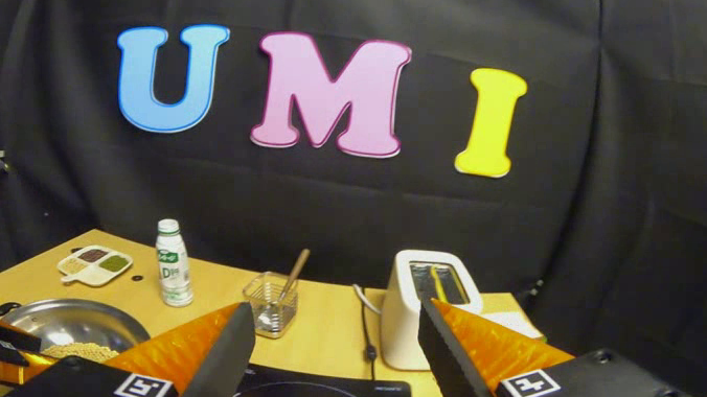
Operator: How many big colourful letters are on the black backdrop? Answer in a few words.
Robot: Three letters
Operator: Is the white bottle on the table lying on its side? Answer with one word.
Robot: No
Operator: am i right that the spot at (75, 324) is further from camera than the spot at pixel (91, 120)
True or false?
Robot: False
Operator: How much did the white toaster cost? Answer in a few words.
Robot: Can't tell from the photo.
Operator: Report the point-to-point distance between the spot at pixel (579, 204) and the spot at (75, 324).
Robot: Approximately 50.1 inches
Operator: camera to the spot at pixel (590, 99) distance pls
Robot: Approximately 32.3 inches
